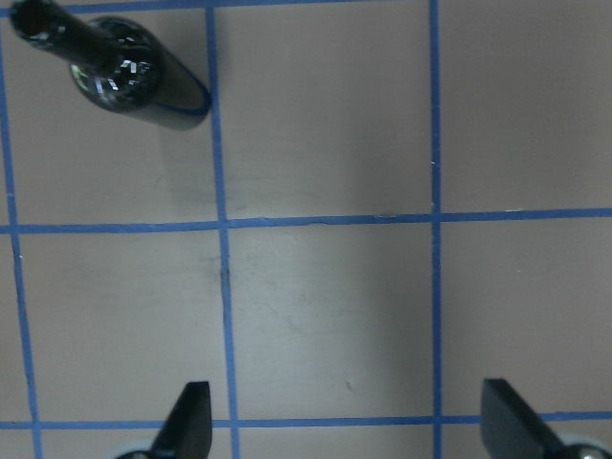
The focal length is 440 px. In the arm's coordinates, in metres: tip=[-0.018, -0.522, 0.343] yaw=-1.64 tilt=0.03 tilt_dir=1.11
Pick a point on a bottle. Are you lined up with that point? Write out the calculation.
Bottle: pixel (124, 71)
Spot straight below the gripper: (328, 253)
Gap right in the picture ≈ -0.147 m
Gap up in the picture ≈ 0.158 m
Picture right, in the arm's axes = (cos(yaw), sin(yaw)) = (cos(-1.64), sin(-1.64)) = (-0.069, -0.998)
Picture up, in the arm's axes = (-sin(yaw), cos(yaw)) = (0.998, -0.069)
Move = gap right × picture right + gap up × picture up = -0.147 × (-0.069, -0.998) + 0.158 × (0.998, -0.069) = (0.168, 0.136) m
Goal = tip + move = (-0.018, -0.522) + (0.168, 0.136) = (0.150, -0.386) m
Length of the move = √(0.168² + 0.136²) = 0.216 m
Lined up (within 0.02 m)? 0.216 ≥ 0.02, so no
